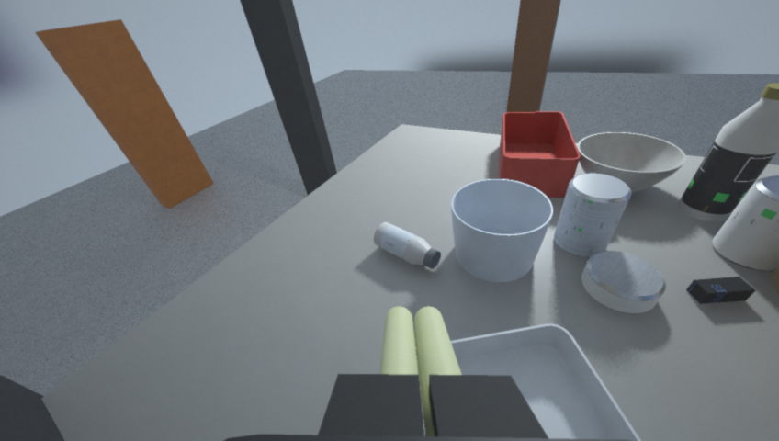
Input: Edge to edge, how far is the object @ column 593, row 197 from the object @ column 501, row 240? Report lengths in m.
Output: 0.034
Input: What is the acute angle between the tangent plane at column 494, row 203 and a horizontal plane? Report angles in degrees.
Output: 86
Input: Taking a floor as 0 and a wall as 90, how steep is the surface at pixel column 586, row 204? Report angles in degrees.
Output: 89
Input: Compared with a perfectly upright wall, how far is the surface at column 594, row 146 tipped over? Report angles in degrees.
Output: 25
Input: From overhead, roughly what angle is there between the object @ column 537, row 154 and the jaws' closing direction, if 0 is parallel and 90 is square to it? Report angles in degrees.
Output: 75
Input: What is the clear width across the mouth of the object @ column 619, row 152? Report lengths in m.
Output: 0.155
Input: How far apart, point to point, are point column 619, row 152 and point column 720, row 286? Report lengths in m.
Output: 0.330
